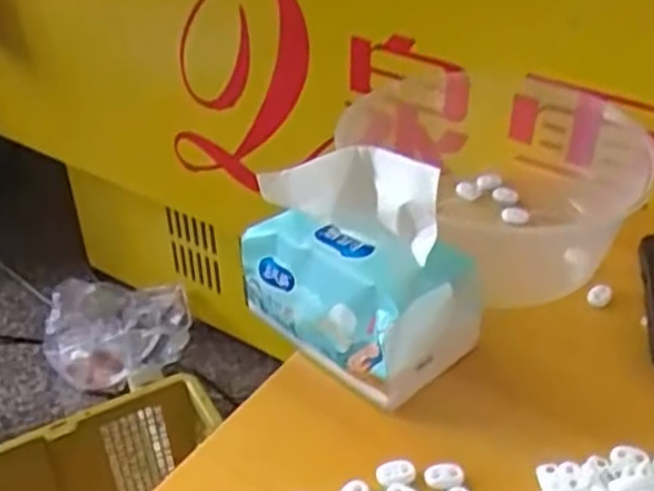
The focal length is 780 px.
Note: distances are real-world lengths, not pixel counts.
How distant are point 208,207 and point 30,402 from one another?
44.2 cm

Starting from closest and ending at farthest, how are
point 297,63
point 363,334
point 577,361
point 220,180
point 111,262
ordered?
point 363,334 → point 577,361 → point 297,63 → point 220,180 → point 111,262

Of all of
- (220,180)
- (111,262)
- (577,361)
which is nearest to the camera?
(577,361)

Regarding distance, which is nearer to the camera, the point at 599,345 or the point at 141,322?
the point at 599,345

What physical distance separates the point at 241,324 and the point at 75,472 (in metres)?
0.423

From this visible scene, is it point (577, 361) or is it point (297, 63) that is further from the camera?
point (297, 63)

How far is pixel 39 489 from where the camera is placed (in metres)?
0.884

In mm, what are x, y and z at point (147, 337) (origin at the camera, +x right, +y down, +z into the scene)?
(-264, 137, 1164)

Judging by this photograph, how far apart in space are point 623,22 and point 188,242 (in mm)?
678

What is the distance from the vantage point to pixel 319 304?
495 millimetres

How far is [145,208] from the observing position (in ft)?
3.778

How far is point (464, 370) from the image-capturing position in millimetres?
518

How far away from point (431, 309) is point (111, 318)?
878mm

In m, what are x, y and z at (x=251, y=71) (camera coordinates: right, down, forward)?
(-0.085, -0.195, 0.890)

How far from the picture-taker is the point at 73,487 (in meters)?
0.900

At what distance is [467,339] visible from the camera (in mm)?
517

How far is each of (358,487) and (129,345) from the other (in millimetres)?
808

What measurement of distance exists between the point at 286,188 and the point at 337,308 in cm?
8.5

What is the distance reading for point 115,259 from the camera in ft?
4.272

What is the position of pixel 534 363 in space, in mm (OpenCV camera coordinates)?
(142, 81, 529)

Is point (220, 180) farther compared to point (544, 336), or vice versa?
point (220, 180)

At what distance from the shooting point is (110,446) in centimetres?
89.5

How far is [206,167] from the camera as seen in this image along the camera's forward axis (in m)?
0.977
